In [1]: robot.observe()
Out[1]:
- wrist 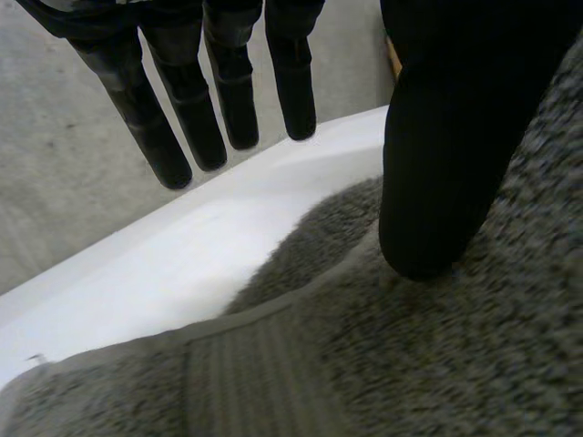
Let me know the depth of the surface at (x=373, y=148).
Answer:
about 42.3 cm
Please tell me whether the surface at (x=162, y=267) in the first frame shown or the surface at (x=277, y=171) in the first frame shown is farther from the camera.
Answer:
the surface at (x=277, y=171) in the first frame shown
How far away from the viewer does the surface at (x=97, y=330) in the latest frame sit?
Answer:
about 24.8 cm
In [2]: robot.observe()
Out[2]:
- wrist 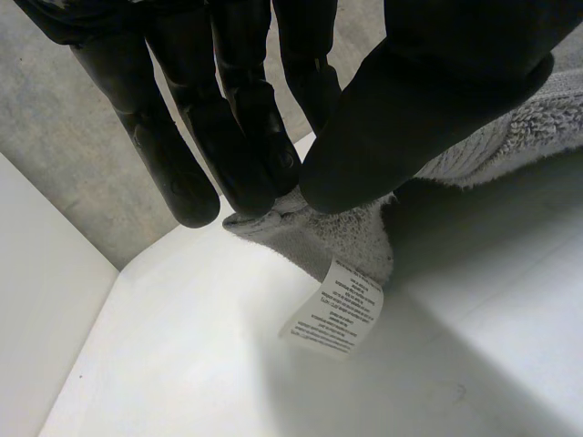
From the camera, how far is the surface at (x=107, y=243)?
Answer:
about 64.2 cm
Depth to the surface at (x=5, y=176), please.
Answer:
about 52.3 cm
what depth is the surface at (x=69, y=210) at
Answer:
about 61.2 cm
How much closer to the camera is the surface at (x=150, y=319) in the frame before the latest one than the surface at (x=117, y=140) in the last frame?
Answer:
36.7 cm
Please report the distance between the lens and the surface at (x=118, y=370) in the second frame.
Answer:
about 32.9 cm
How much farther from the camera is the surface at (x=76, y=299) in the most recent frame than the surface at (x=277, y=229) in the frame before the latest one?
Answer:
19.9 cm
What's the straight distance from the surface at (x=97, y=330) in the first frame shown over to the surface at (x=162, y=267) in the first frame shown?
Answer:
about 8.2 cm
